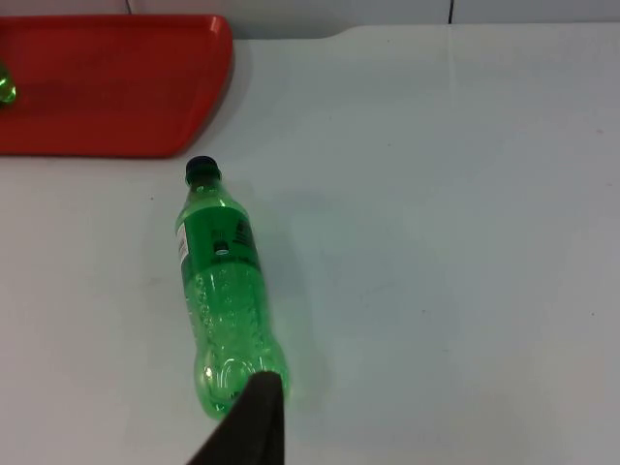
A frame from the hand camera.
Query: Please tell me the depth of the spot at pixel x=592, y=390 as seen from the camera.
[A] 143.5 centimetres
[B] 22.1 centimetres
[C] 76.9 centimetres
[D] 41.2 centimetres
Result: D
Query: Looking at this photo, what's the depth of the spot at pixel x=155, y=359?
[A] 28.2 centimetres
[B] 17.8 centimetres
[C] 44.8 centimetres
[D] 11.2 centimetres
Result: C
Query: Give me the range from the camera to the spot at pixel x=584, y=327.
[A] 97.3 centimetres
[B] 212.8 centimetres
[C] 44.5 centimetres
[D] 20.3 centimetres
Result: C
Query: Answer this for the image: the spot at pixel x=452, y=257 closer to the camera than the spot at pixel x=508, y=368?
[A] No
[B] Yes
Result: A
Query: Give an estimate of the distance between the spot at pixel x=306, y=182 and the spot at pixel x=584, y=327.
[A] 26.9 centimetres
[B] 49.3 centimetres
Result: A
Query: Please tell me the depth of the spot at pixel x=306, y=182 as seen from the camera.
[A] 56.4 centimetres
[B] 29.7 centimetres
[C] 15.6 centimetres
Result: A
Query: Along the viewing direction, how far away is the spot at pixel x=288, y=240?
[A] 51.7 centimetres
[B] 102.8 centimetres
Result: A
